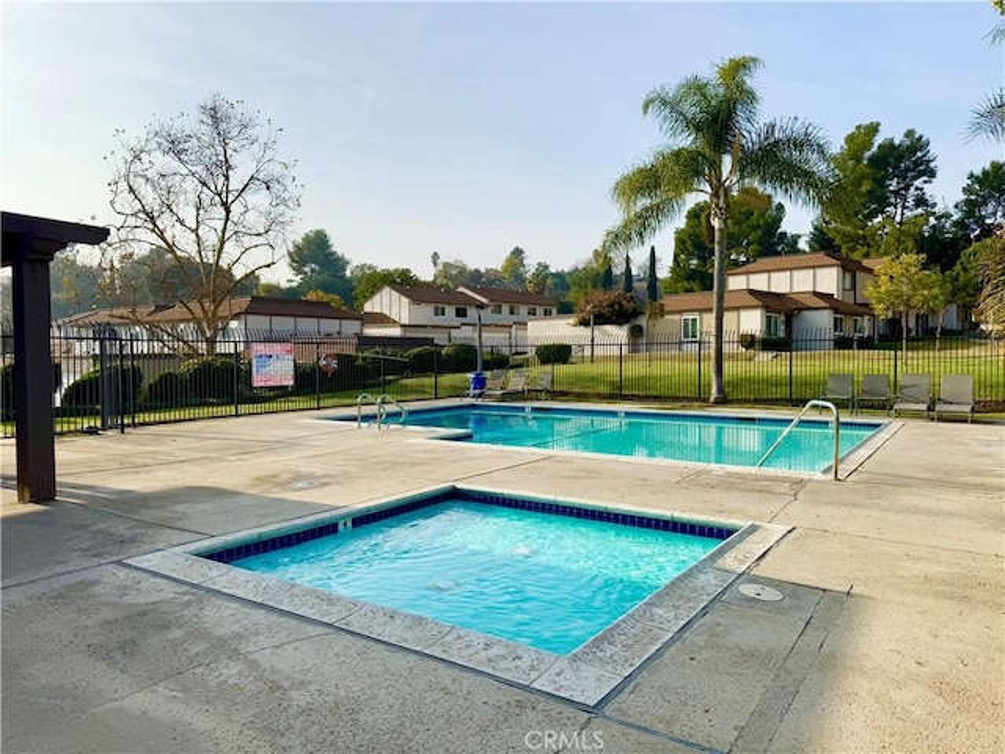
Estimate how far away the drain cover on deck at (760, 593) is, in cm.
405.9
